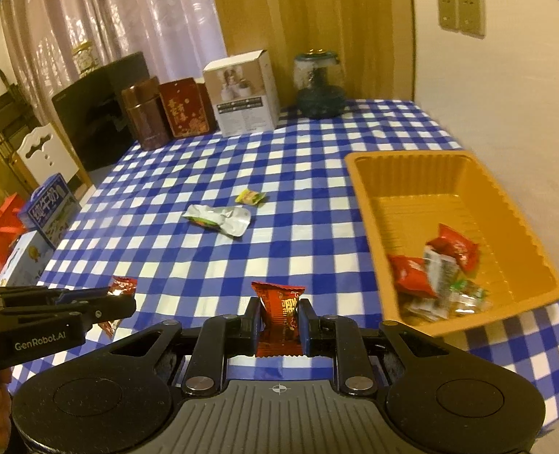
Find the depth of the orange tray at <360, 192>. -> 30.6 cm
Find the distance between the bright red snack packet at <280, 319> and the camera. -> 12.2 cm
How far are the small yellow-green candy at <251, 197> and the orange tray at <360, 192> from each other? -> 18.2 cm
Give me the range from the camera to the silver-green snack bag at <219, 218>. -> 39.1 cm
which one is more distant the small yellow-green candy at <251, 197> or the point at <482, 238> -> the small yellow-green candy at <251, 197>
Note to self: check how much farther the point at <271, 24> is from the camera than the point at <483, 356>. -> 35.6 cm
